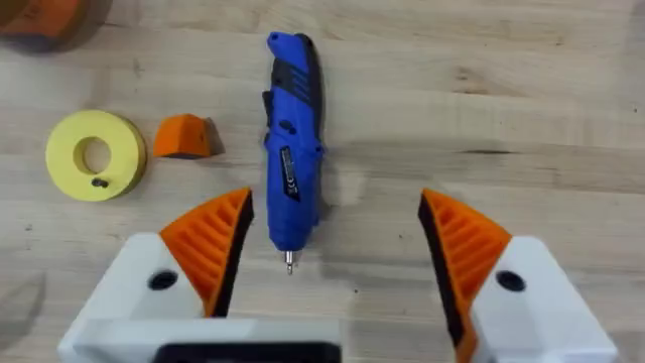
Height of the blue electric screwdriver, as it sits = 4.3 cm
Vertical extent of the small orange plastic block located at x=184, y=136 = 8.7 cm
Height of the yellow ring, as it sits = 2.2 cm
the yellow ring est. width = 9.4 cm
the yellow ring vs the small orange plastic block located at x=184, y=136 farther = The yellow ring
